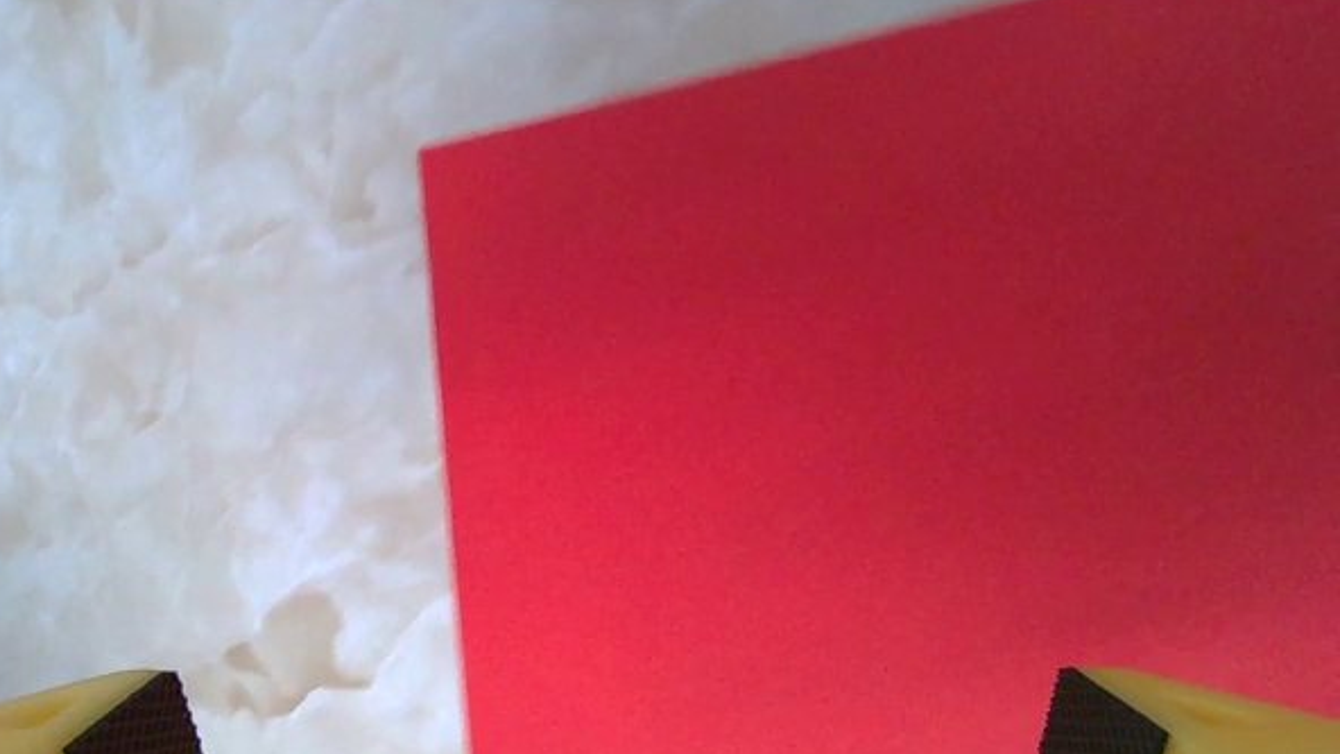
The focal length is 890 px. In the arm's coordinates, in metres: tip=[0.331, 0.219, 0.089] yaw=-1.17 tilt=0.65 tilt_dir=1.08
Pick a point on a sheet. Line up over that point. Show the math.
Sheet: pixel (865, 481)
Where the gripper would land: (805, 579)
Offset right in the picture ≈ 0.011 m
Offset up in the picture ≈ 0.019 m
Picture right, in the arm's axes = (cos(yaw), sin(yaw)) = (cos(-1.17), sin(-1.17)) = (0.390, -0.921)
Picture up, in the arm's axes = (-sin(yaw), cos(yaw)) = (0.921, 0.390)
Move = offset right × picture right + offset up × picture up = 0.011 × (0.390, -0.921) + 0.019 × (0.921, 0.390) = (0.022, -0.003) m
Goal = tip + move = (0.331, 0.219) + (0.022, -0.003) = (0.353, 0.216) m
Distance to move = √(0.022² + (-0.003)²) = 0.022 m
Lined up to begin with (within 0.02 m)? 0.022 ≥ 0.02, so no
